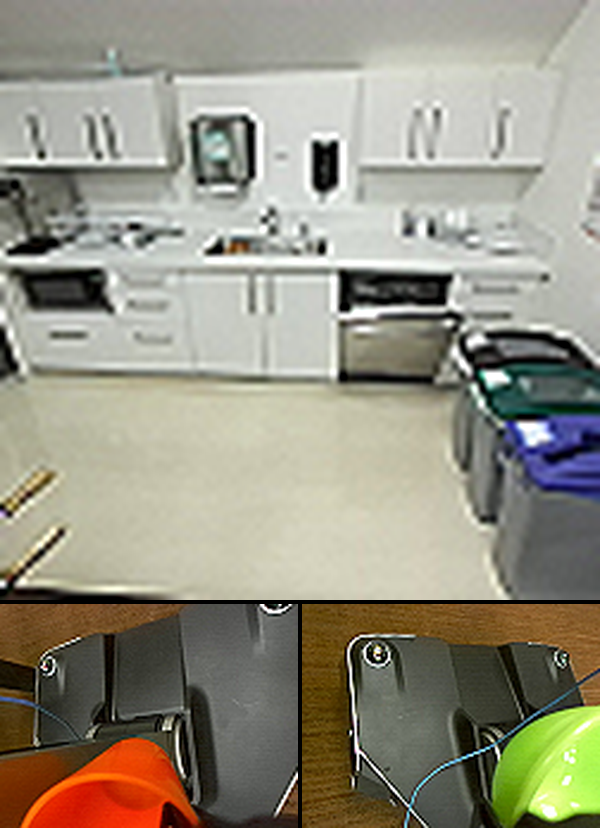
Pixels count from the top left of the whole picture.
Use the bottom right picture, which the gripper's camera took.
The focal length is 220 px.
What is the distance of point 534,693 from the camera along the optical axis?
23.14 inches

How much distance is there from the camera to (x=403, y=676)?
0.468m

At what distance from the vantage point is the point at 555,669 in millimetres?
649

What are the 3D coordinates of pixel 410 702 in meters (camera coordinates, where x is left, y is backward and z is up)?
(0.085, -0.456, 0.028)

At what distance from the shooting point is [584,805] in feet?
0.473

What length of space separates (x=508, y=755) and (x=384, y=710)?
0.341 metres

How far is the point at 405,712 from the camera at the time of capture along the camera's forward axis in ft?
1.470

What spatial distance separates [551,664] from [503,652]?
0.153 metres

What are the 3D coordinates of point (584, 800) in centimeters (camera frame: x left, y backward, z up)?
(-9.1, -14.4, -5.8)

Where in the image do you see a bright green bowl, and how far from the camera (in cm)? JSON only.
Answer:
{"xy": [591, 764], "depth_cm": 14.3}

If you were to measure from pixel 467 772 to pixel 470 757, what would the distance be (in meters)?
0.029

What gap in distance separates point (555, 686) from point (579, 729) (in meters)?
0.575

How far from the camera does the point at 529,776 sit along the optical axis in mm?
119

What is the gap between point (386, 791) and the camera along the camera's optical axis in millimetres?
431

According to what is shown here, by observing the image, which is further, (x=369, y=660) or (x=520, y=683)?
(x=520, y=683)

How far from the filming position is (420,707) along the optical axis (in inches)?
18.09

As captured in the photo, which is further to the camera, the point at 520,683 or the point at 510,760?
the point at 520,683

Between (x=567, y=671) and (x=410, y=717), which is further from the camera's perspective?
(x=567, y=671)
